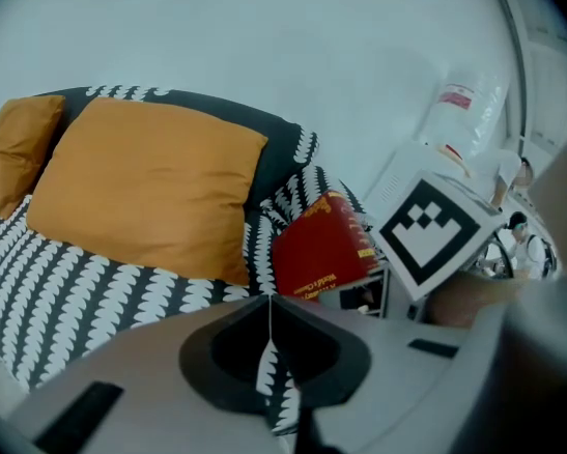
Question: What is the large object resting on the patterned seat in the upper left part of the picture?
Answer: It is a large orange cushion.

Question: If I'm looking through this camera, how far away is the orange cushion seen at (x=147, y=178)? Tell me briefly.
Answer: The orange cushion seen at (x=147, y=178) sits about 18.9 cm away.

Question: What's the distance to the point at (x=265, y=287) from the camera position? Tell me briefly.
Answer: About 27.6 cm.

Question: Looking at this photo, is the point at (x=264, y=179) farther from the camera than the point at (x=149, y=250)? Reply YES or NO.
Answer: YES

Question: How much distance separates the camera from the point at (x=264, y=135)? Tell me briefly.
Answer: Somewhere near 39.4 cm.

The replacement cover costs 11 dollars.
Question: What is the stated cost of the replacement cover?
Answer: The stated cost of the replacement cover is 11 dollars.

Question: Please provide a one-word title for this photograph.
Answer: Lounge

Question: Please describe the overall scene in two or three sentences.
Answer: The photograph shows a seat covered in black-and-white patterned fabric, with orange cushions resting on it against a pale wall. To the right are a red object with yellow lettering, a white object bearing a black square marker, and a plastic-wrapped white item. Parts of a gripper appear blurred in the foreground, and a person is visible in the background at the far right.

